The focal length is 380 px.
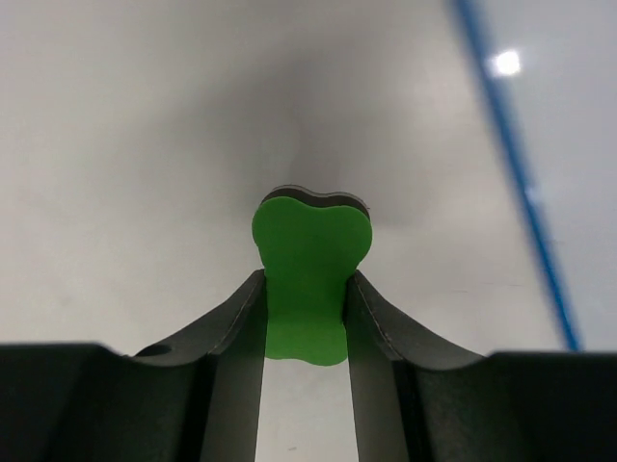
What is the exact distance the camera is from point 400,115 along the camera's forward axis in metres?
0.16

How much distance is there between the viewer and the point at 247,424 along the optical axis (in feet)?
0.32

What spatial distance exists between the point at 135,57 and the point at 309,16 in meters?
0.08

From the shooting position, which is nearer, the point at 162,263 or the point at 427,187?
the point at 427,187

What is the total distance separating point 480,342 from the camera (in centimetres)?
19.6

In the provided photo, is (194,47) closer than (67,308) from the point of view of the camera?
Yes

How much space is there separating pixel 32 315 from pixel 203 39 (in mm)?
198

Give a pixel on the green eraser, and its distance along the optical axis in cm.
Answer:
[310,253], 14.0 cm

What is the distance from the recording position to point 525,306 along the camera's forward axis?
0.18 metres

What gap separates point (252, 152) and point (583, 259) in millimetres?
159

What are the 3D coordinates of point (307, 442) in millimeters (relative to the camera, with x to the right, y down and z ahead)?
(-2, 135, 244)

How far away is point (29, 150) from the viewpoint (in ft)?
0.61

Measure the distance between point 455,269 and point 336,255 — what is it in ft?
0.24

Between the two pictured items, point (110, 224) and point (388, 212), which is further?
point (110, 224)

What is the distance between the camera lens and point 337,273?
5.66 inches

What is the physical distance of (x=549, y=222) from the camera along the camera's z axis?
165mm

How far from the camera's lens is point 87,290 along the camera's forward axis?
8.48 inches

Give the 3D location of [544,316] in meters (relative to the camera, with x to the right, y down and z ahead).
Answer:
(0.116, 0.040, 0.185)
